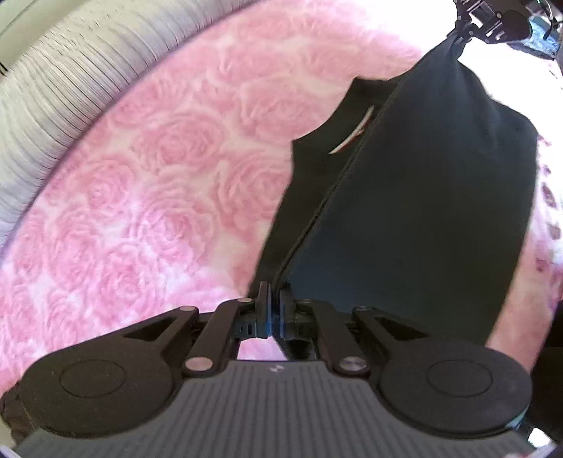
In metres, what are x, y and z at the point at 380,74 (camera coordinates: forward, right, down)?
(0.351, 0.165, -0.256)

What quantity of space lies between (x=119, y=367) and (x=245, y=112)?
0.349 meters

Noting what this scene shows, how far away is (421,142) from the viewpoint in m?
0.273

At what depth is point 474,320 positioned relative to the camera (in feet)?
0.727

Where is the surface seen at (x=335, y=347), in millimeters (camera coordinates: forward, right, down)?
(69, 16, 34)

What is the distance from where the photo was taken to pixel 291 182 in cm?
30.0

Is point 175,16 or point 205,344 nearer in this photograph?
point 205,344

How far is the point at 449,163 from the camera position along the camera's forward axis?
0.906 ft

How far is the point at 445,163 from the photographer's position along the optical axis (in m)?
0.276

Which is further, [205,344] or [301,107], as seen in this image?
[301,107]

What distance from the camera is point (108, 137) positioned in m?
0.352

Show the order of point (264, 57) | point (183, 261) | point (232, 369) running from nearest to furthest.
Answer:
point (232, 369), point (183, 261), point (264, 57)

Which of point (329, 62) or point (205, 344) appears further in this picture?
point (329, 62)

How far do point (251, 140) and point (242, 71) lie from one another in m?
0.147

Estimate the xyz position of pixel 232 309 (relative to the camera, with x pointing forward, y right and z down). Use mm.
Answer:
(95, -18, 30)

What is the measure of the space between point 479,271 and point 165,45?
0.619 metres

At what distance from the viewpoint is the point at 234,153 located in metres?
0.320

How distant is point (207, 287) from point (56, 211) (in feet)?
1.022

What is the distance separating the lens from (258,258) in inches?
10.98

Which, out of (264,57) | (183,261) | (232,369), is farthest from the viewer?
(264,57)

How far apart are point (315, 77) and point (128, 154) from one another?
307 millimetres

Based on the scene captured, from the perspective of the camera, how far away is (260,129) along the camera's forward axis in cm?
32.8

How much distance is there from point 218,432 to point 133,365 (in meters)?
0.032
